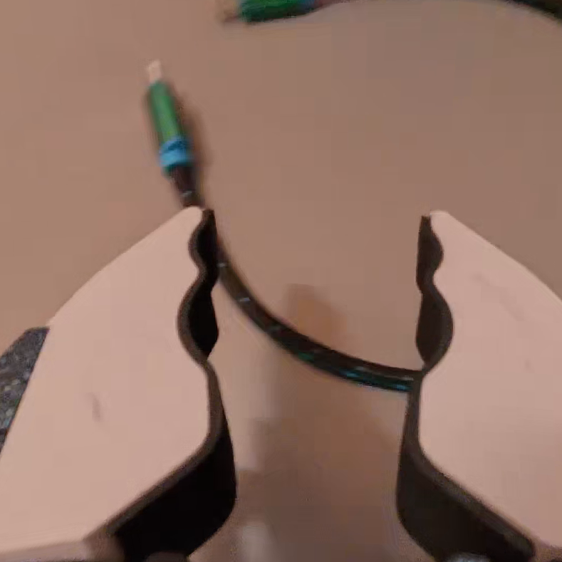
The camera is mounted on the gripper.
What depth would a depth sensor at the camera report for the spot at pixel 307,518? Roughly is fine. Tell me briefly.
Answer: 163 millimeters, roughly.
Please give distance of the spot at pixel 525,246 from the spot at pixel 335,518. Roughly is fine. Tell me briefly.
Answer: Somewhere around 103 millimeters.
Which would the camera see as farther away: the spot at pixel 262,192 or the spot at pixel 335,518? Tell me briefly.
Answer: Probably the spot at pixel 262,192.
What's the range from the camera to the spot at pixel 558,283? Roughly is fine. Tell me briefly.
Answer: Its depth is about 176 millimeters.
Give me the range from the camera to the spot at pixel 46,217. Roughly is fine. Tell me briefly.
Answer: Roughly 212 millimeters from the viewpoint.
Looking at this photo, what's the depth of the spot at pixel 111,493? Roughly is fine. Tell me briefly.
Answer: 69 millimeters, roughly.
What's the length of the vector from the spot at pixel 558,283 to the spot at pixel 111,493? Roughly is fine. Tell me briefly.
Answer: 154 millimeters
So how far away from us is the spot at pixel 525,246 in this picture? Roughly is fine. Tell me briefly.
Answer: Its depth is about 182 millimeters.
